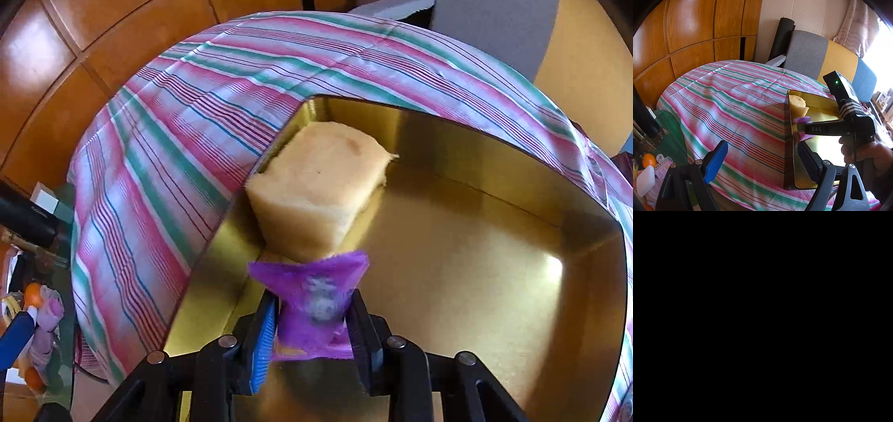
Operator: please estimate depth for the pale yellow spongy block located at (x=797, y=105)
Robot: Close to 24.5 centimeters.
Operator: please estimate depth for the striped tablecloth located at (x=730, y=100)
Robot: Close to 30.7 centimeters.
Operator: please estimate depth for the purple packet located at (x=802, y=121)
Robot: Close to 22.4 centimeters.
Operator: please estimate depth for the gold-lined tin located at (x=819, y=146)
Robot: Close to 22.3 centimeters.
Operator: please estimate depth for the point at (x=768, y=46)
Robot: Close to 110.3 centimeters.
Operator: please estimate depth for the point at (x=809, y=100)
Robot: Close to 31.5 centimeters.
